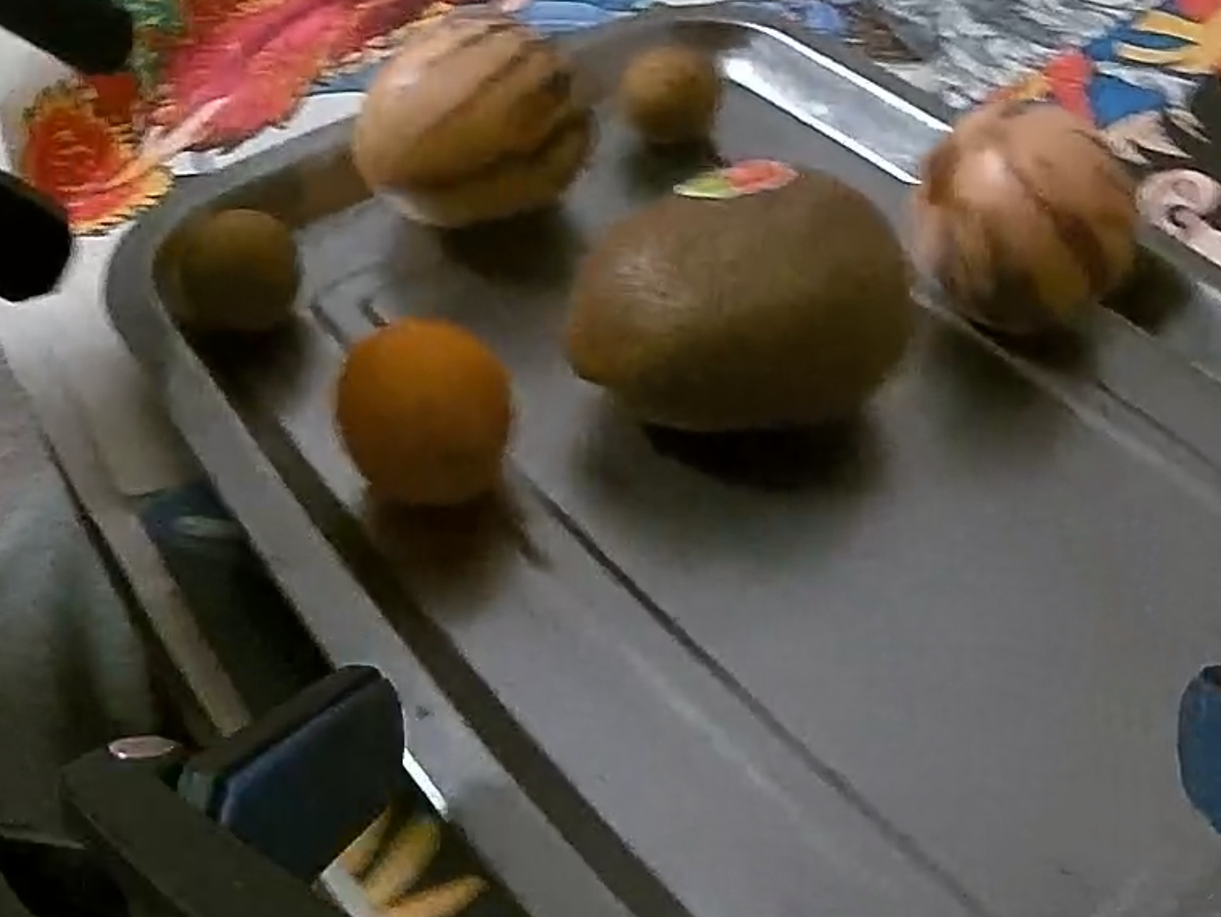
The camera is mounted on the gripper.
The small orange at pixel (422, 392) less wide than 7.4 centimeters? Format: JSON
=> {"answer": true}
